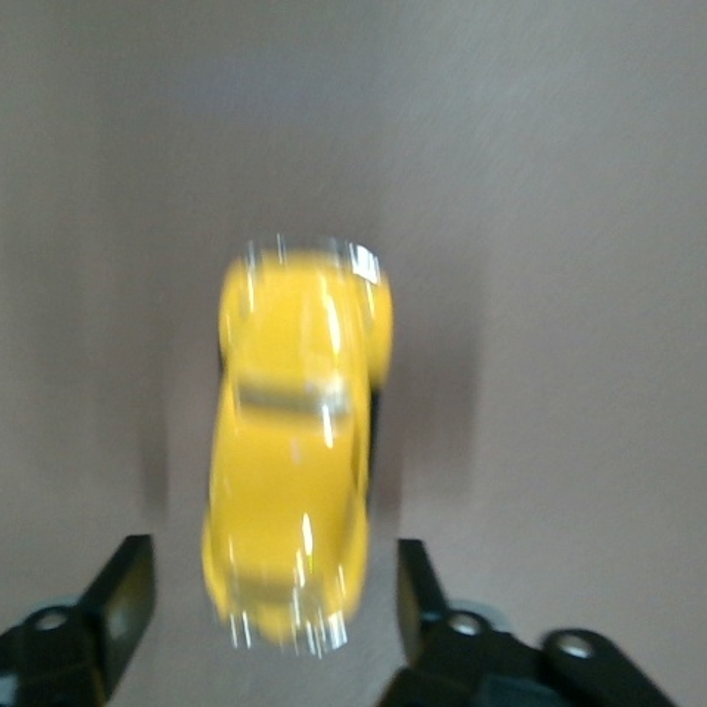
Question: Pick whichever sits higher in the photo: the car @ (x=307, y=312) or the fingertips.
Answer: The car @ (x=307, y=312).

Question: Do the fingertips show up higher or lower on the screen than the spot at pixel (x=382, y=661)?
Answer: Higher.

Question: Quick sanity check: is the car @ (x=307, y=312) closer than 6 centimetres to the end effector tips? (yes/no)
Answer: No.

